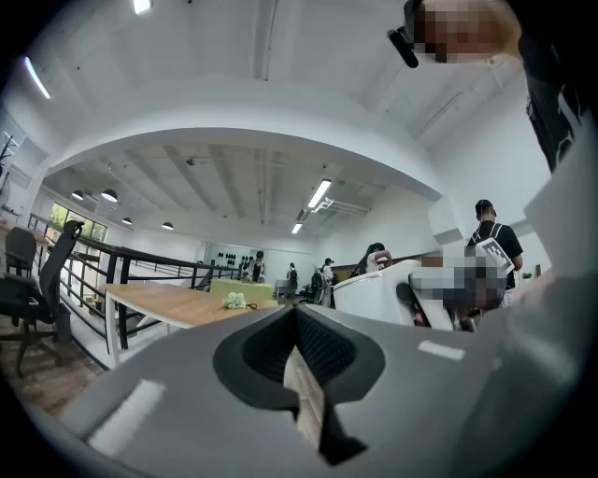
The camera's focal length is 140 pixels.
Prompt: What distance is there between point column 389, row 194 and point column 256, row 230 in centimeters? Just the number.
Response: 599

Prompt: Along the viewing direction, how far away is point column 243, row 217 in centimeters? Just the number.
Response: 707

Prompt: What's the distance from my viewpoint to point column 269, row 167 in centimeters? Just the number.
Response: 333

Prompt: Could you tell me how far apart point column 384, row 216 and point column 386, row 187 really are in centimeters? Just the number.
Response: 77

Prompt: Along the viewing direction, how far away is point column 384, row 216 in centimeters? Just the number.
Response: 322

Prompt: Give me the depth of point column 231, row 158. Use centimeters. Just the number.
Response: 321

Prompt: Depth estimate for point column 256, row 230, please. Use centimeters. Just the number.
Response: 710

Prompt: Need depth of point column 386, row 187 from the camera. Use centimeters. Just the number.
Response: 318

